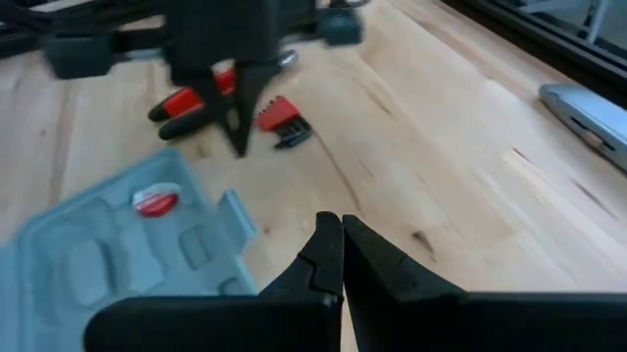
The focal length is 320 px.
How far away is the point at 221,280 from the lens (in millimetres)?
192

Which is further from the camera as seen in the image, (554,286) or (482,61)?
(482,61)

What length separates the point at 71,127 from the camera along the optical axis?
12.82 inches

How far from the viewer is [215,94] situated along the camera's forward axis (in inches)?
7.96

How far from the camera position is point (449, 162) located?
240mm

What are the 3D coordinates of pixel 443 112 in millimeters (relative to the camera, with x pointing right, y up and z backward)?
(112, 54, -273)

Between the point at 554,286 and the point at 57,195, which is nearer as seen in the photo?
the point at 554,286

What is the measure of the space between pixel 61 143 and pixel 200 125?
147 millimetres

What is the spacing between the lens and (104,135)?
311 mm

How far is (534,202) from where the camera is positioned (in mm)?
211

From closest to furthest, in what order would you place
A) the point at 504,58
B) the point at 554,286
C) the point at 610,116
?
the point at 554,286, the point at 610,116, the point at 504,58

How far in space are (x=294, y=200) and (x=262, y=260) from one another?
0.050m

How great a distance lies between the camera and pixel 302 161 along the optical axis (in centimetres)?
25.9

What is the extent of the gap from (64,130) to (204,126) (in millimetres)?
155

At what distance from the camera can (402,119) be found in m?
0.274

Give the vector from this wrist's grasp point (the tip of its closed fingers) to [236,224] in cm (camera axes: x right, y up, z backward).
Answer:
(-6.2, -1.4, -10.3)

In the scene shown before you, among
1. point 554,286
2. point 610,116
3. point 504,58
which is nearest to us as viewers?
point 554,286

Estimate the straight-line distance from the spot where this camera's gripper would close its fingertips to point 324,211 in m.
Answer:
0.116

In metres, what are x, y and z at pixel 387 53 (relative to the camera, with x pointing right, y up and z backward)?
(0.080, 0.132, -0.340)

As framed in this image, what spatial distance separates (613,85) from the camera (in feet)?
0.823

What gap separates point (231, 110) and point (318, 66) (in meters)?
0.150

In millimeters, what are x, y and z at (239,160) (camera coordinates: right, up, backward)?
(-62, 13, -268)

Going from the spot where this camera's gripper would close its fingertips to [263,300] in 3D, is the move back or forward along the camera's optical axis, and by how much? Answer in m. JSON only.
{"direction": "back", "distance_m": 0.074}

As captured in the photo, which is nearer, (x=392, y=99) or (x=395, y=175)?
(x=395, y=175)

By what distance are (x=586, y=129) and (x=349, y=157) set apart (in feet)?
0.576

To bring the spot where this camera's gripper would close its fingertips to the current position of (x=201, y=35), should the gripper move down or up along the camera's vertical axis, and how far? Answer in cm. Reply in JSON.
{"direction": "up", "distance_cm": 8.3}

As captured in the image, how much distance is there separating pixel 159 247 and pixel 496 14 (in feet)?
1.277
